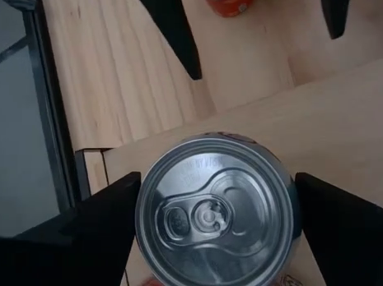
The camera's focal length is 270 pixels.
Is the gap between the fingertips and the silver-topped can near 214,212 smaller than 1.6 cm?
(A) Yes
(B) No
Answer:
(B)
